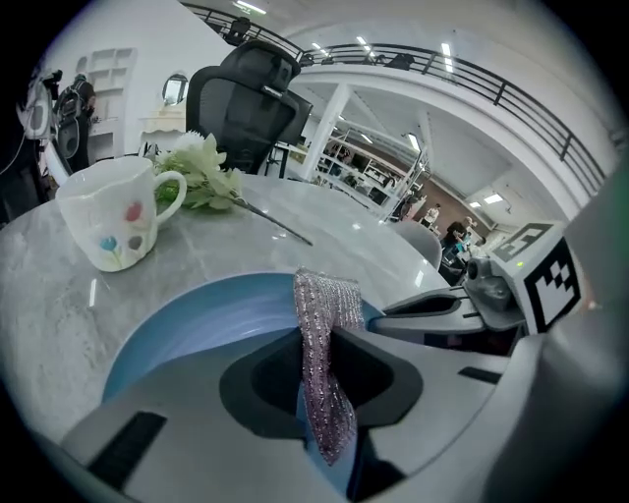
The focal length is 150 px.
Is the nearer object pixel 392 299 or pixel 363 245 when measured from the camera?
pixel 392 299

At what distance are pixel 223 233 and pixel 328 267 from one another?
157 millimetres

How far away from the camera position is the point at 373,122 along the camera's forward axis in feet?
10.383

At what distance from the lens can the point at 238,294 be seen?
0.355ft

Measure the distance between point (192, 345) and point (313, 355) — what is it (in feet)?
0.286

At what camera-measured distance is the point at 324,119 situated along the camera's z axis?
2454 millimetres

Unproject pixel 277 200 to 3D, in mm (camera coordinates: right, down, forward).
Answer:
(-88, -116, 313)

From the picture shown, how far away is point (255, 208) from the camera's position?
21.7 centimetres

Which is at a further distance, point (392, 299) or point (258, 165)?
point (258, 165)

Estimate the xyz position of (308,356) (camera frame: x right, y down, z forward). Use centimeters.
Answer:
(-0.7, 7.4, 9.4)

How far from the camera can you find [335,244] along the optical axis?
0.279 meters

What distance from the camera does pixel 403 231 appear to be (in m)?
0.645

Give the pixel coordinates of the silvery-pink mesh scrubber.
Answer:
[329,301]

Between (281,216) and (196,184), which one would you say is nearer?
(196,184)

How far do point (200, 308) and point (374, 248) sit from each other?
1.128 feet

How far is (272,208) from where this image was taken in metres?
0.279

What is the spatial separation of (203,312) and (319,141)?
139.14 inches

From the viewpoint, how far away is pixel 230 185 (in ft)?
0.634
